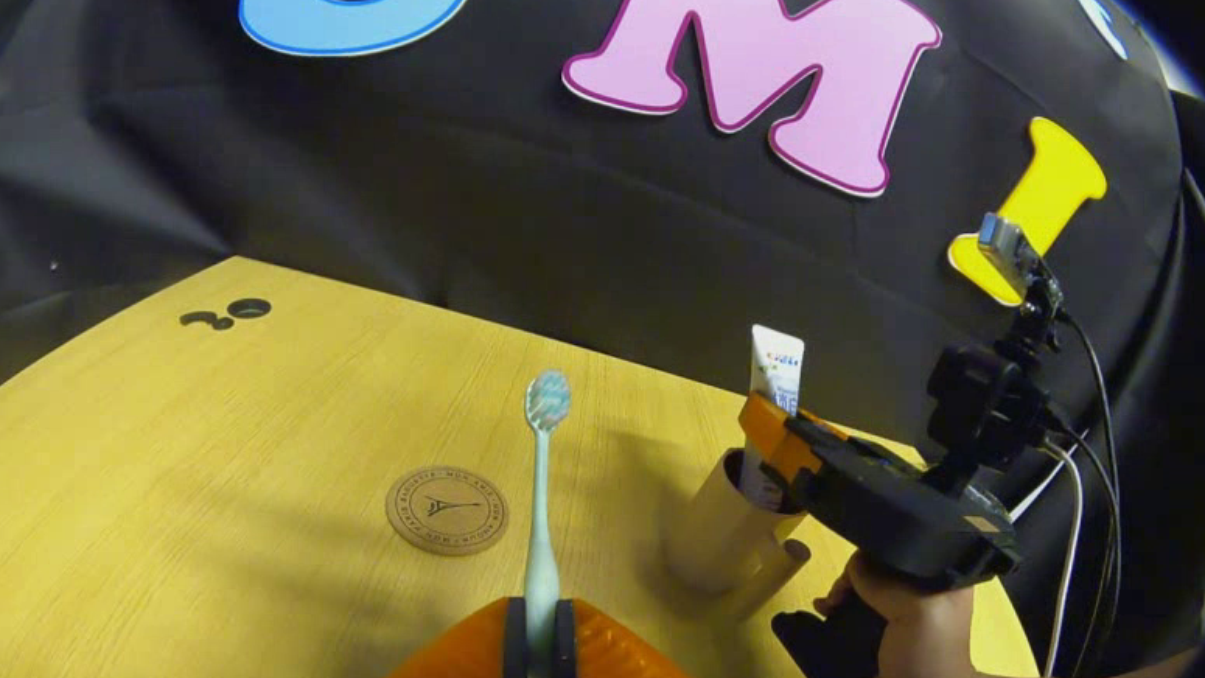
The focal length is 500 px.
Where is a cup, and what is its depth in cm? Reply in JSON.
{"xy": [709, 537], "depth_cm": 31.8}
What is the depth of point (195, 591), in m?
0.22
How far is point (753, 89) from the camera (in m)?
0.38
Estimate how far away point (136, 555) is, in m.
0.22
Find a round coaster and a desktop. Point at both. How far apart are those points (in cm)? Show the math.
Round coaster: pixel (448, 510), depth ≈ 34.5 cm
Desktop: pixel (174, 489), depth ≈ 27.6 cm
Offset across the image ≈ 19.3 cm
Depth offset = 34.5 - 27.6 = 6.9 cm
Distance = sqrt(offset across the image^2 + depth offset^2) = sqrt(19.3^2 + 6.9^2) = 20.5 cm
